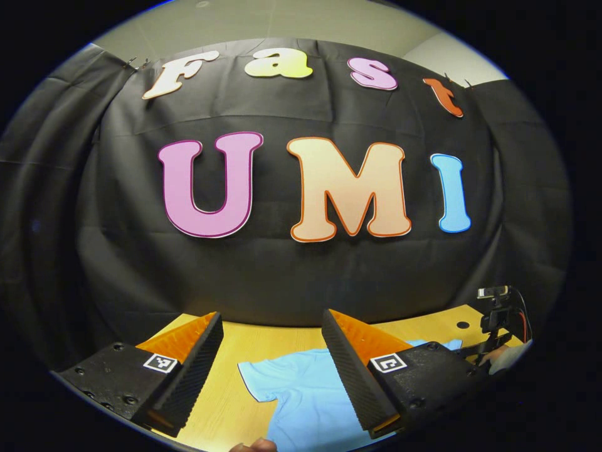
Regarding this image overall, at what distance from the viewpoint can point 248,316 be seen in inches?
20.34

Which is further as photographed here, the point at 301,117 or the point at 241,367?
the point at 301,117

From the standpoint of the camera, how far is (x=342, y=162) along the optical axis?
47.6cm

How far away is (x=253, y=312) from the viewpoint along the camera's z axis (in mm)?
515

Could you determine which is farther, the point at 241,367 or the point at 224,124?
the point at 224,124

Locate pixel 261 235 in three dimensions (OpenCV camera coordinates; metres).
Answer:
(-0.094, 0.027, 0.476)

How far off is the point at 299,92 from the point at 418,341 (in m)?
0.886

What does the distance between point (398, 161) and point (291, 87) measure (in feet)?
1.337

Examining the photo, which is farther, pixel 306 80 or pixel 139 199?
pixel 306 80

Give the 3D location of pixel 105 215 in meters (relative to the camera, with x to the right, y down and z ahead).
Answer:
(-0.636, -0.047, 0.423)

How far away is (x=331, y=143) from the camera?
477 mm

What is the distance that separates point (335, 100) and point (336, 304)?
679mm

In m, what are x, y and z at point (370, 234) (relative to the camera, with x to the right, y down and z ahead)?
(0.178, 0.024, 0.491)

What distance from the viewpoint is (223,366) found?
32.4 centimetres

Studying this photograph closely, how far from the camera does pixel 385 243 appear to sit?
19.49 inches

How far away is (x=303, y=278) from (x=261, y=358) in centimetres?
25.9

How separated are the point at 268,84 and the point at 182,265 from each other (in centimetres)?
68.4

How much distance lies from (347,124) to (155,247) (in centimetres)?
67.6

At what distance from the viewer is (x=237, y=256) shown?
48.0 centimetres

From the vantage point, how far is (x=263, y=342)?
0.446 meters

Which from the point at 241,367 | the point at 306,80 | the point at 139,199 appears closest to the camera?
the point at 241,367

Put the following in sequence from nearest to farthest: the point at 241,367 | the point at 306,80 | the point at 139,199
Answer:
the point at 241,367, the point at 139,199, the point at 306,80

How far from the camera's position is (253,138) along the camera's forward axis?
0.443 m
